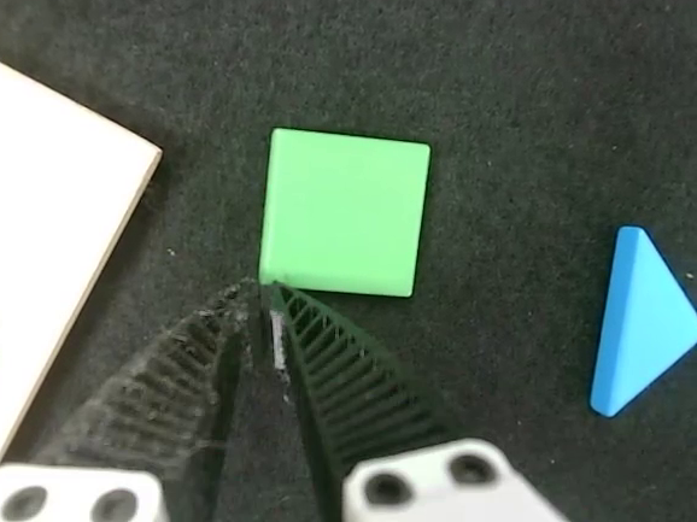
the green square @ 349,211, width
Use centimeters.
That'd be about 3.7 cm.
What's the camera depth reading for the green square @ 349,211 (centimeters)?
Around 12.6 cm.
